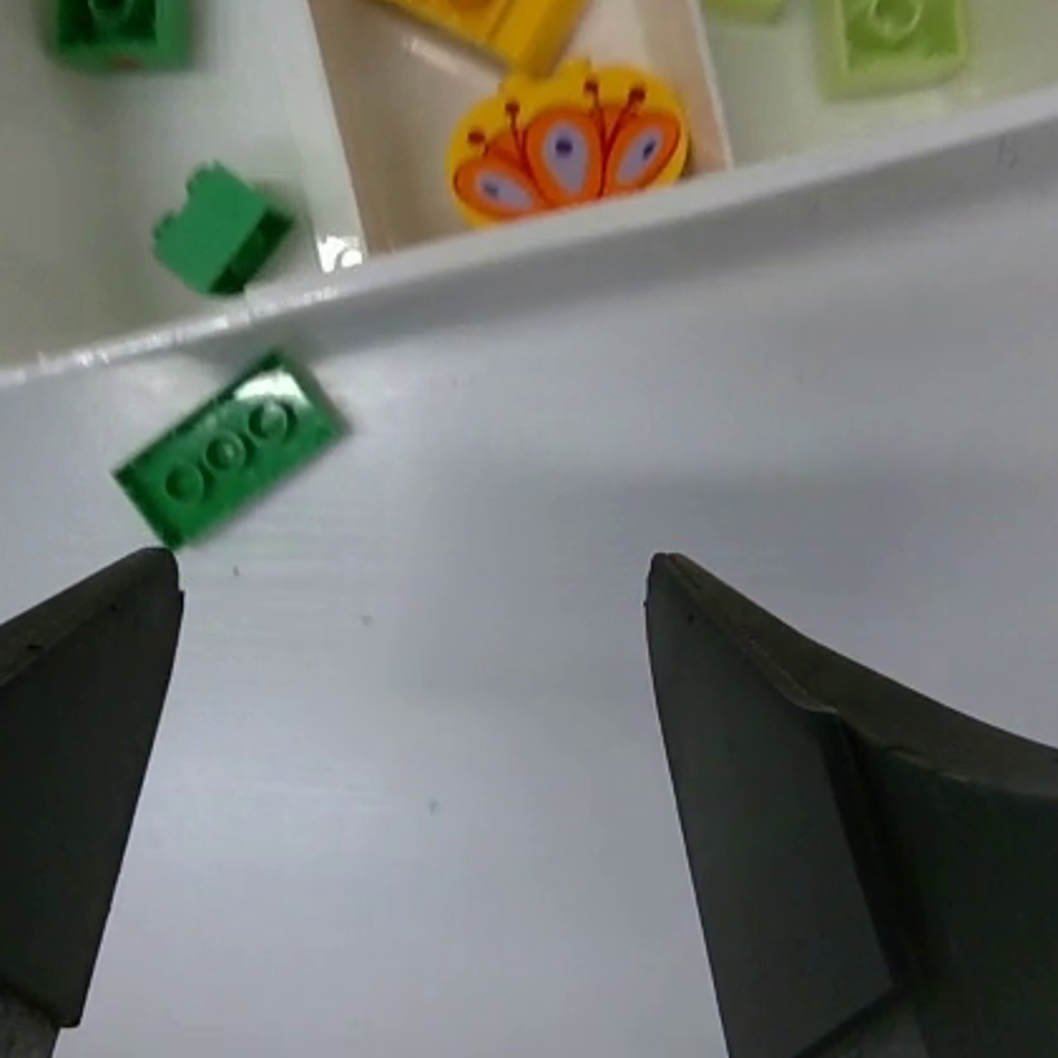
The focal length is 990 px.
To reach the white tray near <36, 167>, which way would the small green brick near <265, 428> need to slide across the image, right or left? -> left
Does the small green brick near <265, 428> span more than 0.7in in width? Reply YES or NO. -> YES
